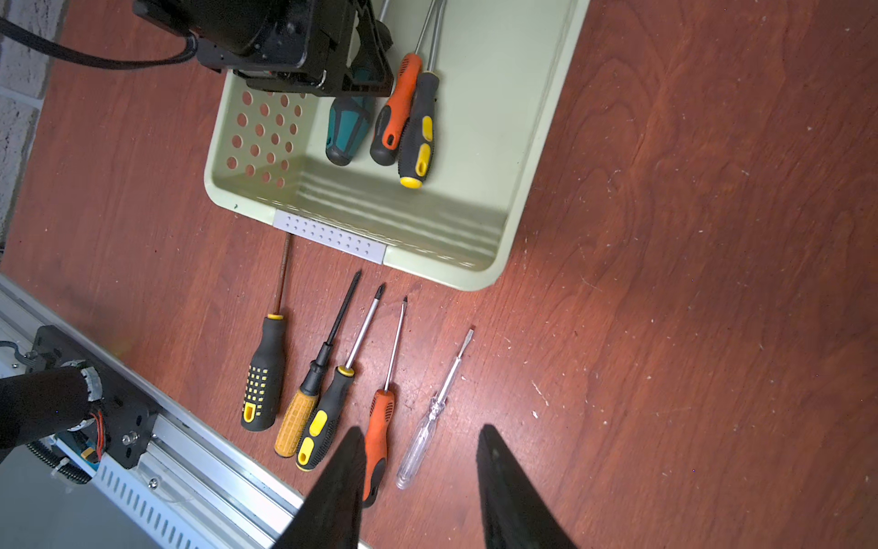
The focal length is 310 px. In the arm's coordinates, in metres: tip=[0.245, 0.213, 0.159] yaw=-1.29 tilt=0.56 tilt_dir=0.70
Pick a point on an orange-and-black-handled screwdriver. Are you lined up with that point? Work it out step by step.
Orange-and-black-handled screwdriver: at (385, 399)
Spot straight below the gripper: (478, 350)
Offset right in the picture: about -0.072 m
Offset up in the picture: about -0.038 m
Picture right, in the arm's axes = (cos(yaw), sin(yaw)) = (cos(-1.29), sin(-1.29)) = (0.277, -0.961)
Picture up, in the arm's axes = (-sin(yaw), cos(yaw)) = (0.961, 0.277)
Move = offset right * picture right + offset up * picture up = -0.072 * (0.277, -0.961) + (-0.038) * (0.961, 0.277) = (-0.056, 0.059) m
New position = tip + move = (0.245, 0.213) + (-0.056, 0.059) = (0.189, 0.272) m
Distance to move = sqrt((-0.056)^2 + 0.059^2) = 0.081 m
Lined up (within 0.02 m)? 0.081 >= 0.02, so no
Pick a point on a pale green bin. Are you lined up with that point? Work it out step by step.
Pale green bin: at (440, 231)
Spot straight below the gripper: (478, 350)
Offset right in the picture: about -0.030 m
Offset up in the picture: about 0.088 m
Picture right, in the arm's axes = (cos(yaw), sin(yaw)) = (cos(-1.29), sin(-1.29)) = (0.277, -0.961)
Picture up, in the arm's axes = (-sin(yaw), cos(yaw)) = (0.961, 0.277)
Move = offset right * picture right + offset up * picture up = -0.030 * (0.277, -0.961) + 0.088 * (0.961, 0.277) = (0.076, 0.053) m
New position = tip + move = (0.245, 0.213) + (0.076, 0.053) = (0.321, 0.266) m
Distance to move = sqrt(0.076^2 + 0.053^2) = 0.093 m
Lined up (within 0.02 m)? 0.093 >= 0.02, so no
